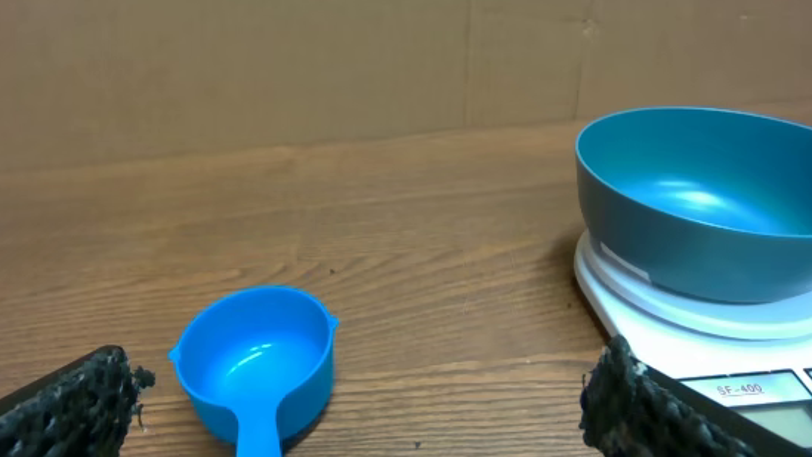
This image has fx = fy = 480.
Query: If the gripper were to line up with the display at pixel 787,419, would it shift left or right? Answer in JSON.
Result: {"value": "right"}
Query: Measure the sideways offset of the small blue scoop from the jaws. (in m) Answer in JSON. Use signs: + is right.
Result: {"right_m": -0.075}
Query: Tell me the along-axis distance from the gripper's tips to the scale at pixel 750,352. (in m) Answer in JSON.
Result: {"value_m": 0.130}
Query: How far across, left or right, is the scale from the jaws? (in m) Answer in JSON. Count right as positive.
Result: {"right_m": 0.211}
